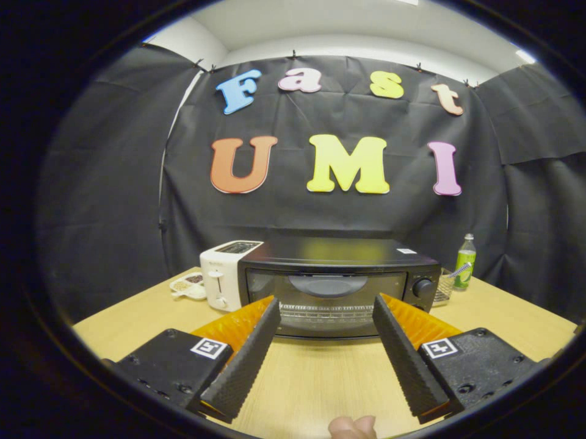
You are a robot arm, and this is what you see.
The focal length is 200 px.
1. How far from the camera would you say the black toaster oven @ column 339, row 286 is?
27.6 centimeters
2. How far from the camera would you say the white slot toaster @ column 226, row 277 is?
39.8 centimeters
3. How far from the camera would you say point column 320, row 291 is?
28.2 centimeters
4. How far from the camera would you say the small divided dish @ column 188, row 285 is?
52.2 centimeters
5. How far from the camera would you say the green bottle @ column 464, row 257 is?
43.0 centimeters
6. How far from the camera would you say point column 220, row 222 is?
83.9 centimeters
